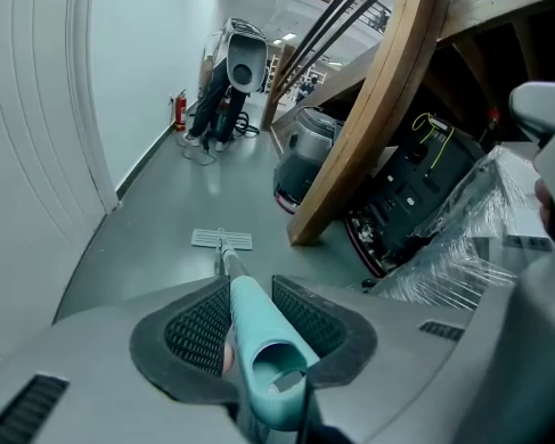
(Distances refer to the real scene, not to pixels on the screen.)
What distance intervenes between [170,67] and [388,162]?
2.360m

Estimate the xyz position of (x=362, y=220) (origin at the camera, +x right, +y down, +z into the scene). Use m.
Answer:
(0.778, -0.001, 1.539)

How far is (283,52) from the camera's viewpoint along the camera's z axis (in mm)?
1829

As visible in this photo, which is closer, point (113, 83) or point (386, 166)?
point (113, 83)

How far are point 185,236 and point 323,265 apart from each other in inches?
40.34

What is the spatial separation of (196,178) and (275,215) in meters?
0.823

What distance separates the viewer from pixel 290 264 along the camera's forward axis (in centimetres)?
123.7

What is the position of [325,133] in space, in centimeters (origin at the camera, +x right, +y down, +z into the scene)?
(34.4, -59.1, 108.1)

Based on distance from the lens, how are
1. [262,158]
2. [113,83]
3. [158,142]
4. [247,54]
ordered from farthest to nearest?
[262,158]
[158,142]
[247,54]
[113,83]

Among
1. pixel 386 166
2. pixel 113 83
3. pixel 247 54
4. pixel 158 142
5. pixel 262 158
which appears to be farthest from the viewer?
pixel 262 158

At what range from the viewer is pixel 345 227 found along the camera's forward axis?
67.00 inches

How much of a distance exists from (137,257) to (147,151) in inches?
44.99

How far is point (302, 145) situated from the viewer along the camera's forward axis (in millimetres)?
1205

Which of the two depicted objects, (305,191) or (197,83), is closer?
(305,191)

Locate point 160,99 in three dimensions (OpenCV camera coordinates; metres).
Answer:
(-1.195, -1.256, 1.247)

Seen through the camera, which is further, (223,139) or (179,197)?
(223,139)

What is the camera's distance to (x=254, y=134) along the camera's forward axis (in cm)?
256.8

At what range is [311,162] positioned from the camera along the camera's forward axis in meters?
1.232

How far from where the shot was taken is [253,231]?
1.314 metres

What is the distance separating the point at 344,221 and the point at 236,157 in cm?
140.7

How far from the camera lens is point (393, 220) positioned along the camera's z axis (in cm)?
126.4

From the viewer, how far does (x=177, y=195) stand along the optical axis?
1.264m

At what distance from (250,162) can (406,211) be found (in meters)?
1.637
